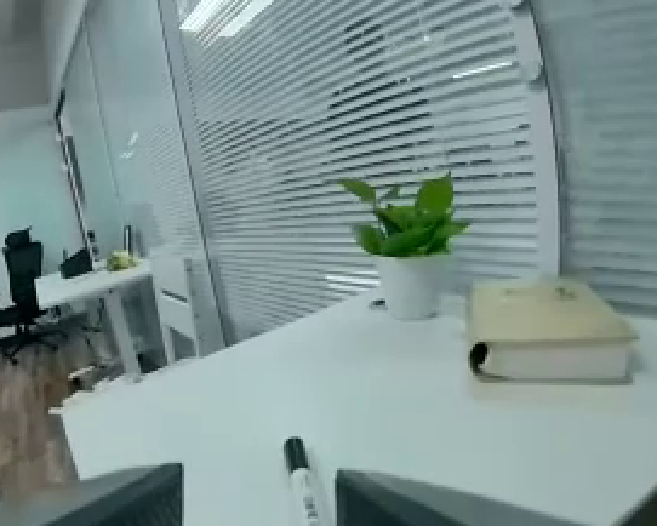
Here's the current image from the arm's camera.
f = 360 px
Input: Are the camera and the white bench seen at <476, 427> separated by more than 500 mm?
Output: no
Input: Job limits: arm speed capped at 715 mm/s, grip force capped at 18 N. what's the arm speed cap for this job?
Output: The arm speed is capped at 715 mm/s.
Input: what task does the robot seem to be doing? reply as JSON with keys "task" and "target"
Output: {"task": "apparently reaching to pick up an object from the desk", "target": "black and white marker"}
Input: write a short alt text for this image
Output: Gripper view of a white office desk with a marker, a potted plant and a thick book beside a glass wall with blinds.
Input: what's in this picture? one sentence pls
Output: A white desk holds a marker between two dark gripper fingers, a green plant in a white pot and a thick tan-covered book, with blinds behind and another desk and a black office chair off to the left.
